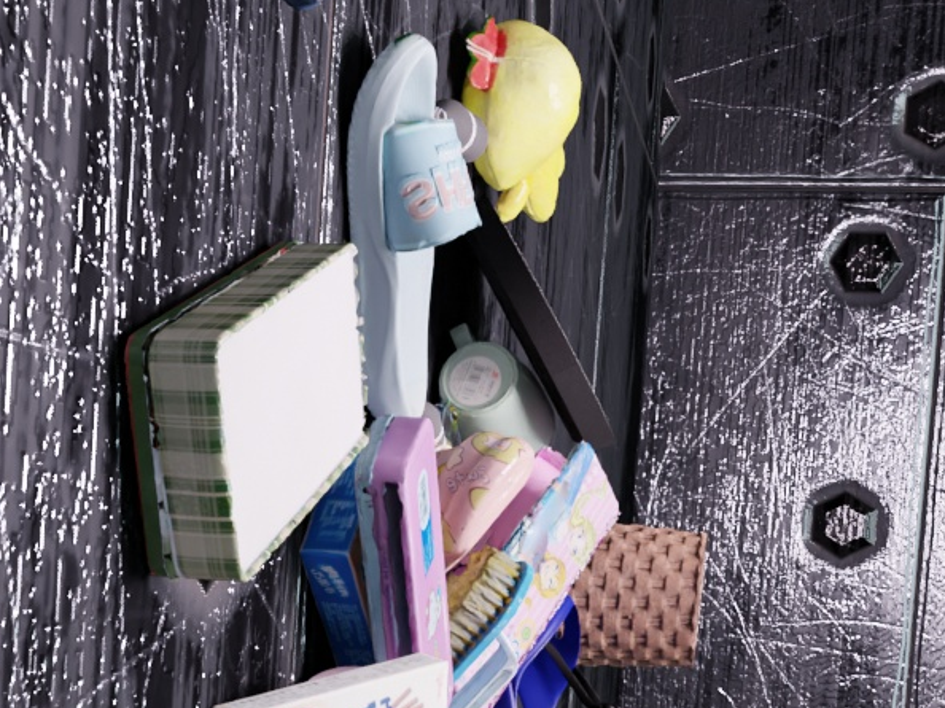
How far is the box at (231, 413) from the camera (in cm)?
69.7
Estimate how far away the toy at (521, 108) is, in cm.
118.8
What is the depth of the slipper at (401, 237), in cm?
92.1
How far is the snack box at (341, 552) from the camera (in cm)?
92.1
